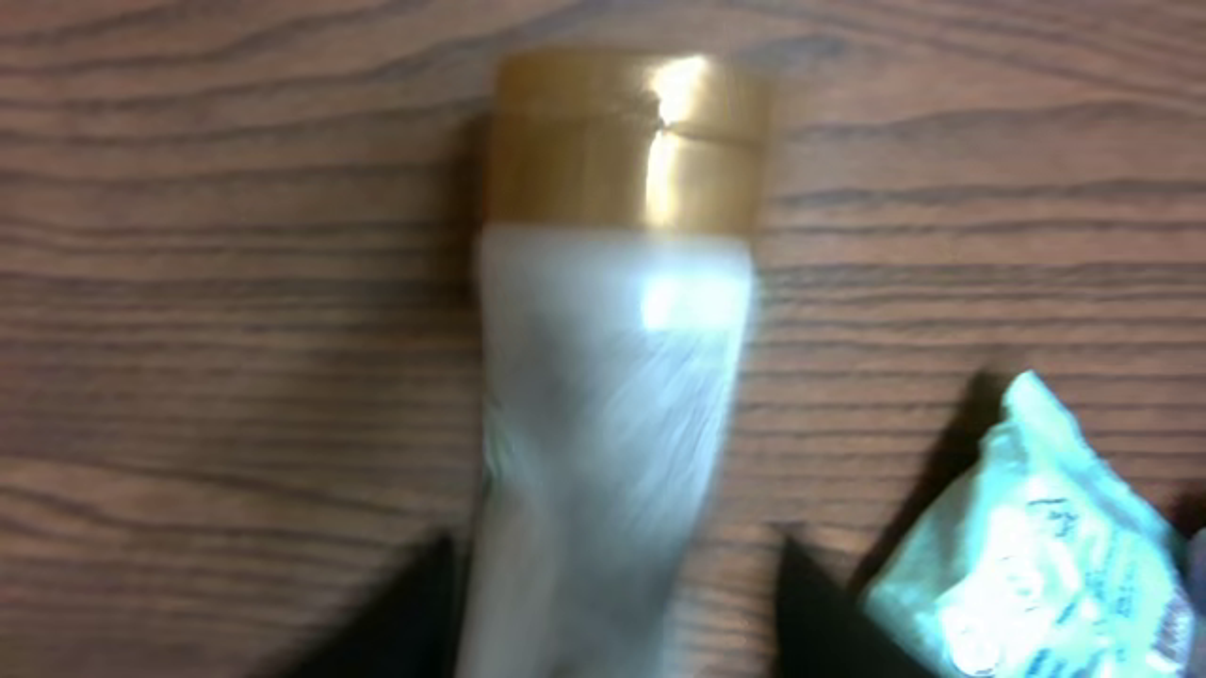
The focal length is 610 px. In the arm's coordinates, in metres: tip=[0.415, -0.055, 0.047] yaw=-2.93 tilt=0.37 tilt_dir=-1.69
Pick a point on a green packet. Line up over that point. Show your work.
Green packet: at (1027, 582)
Where the gripper would land: (573, 457)
Gap right in the picture ≈ 0.098 m
Gap up in the picture ≈ -0.023 m
Picture right, in the arm's axes = (cos(yaw), sin(yaw)) = (cos(-2.93), sin(-2.93)) = (-0.978, -0.210)
Picture up, in the arm's axes = (-sin(yaw), cos(yaw)) = (0.210, -0.978)
Move = gap right * picture right + gap up * picture up = 0.098 * (-0.978, -0.210) + (-0.023) * (0.210, -0.978) = (-0.101, 0.002) m
Target = tip + move = (0.415, -0.055) + (-0.101, 0.002) = (0.314, -0.053) m
Length of the move = sqrt((-0.101)^2 + 0.002^2) = 0.101 m
Already lined up (within 0.02 m)? 0.101 >= 0.02, so no
